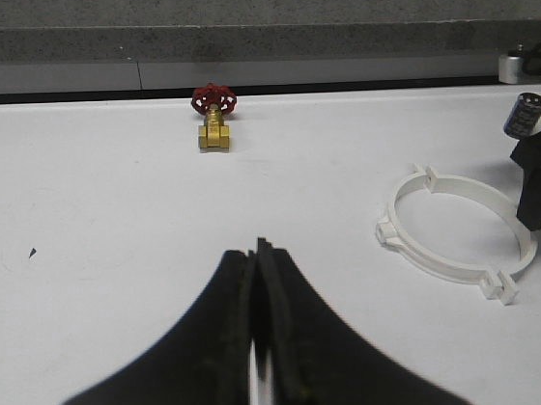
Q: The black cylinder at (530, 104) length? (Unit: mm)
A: 52mm.
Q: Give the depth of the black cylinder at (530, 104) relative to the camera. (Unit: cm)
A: 51.1cm.
